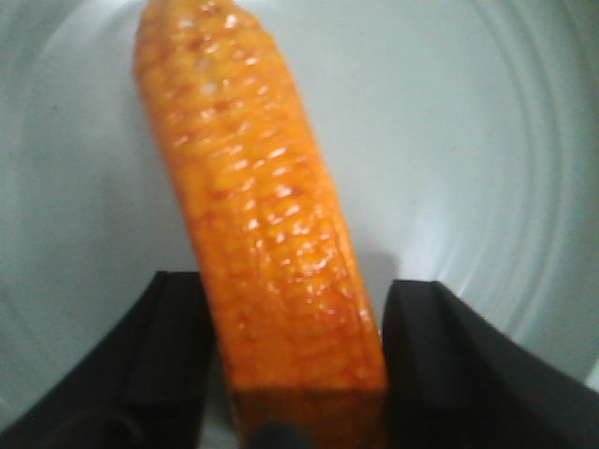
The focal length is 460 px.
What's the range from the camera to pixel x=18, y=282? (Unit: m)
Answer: 0.120 m
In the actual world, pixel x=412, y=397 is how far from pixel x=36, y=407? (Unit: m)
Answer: 0.062 m
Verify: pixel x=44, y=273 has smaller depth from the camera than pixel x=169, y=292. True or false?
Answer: false
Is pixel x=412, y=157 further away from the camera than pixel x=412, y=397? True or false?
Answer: true
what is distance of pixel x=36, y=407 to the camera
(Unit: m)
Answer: 0.071 m
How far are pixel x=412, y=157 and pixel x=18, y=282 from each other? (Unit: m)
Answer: 0.114 m
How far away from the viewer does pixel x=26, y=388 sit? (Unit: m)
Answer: 0.117 m
